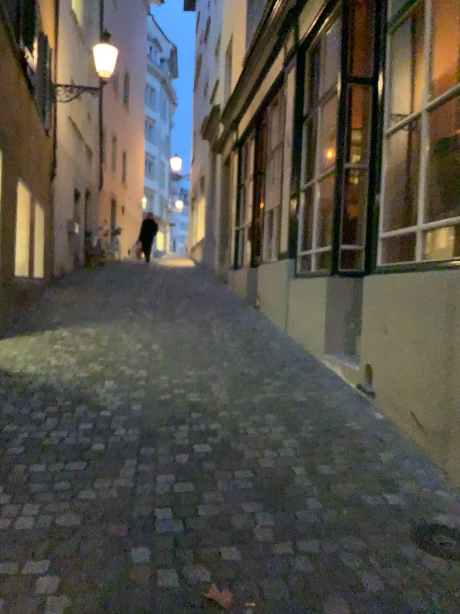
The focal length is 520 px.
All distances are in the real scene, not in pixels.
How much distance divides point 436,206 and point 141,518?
243 centimetres

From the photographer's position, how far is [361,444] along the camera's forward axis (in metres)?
2.94

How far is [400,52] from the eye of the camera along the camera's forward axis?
366cm

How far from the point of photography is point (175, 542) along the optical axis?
6.67 feet

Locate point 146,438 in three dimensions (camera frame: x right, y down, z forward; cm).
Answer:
(-47, 79, 293)

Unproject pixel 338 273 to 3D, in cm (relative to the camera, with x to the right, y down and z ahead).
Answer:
(104, -26, 494)

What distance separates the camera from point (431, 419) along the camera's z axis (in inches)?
113

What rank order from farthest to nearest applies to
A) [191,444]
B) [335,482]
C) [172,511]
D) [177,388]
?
1. [177,388]
2. [191,444]
3. [335,482]
4. [172,511]

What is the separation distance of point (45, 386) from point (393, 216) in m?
2.77

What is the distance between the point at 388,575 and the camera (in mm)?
1891

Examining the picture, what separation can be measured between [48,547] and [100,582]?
0.31 metres

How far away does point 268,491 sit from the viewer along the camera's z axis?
2.42 meters

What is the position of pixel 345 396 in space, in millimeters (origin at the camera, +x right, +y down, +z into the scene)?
(841, 691, 3734)

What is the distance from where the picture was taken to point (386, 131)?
374cm

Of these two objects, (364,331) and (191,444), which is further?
(364,331)

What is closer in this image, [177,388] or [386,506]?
[386,506]

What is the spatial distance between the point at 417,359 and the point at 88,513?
77.8 inches

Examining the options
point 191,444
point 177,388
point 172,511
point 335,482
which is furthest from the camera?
point 177,388

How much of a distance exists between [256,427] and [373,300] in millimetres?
1299

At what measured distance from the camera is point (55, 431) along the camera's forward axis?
2.99m

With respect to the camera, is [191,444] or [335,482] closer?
[335,482]

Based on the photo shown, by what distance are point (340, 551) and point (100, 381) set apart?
231 centimetres

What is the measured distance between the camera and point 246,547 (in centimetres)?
201
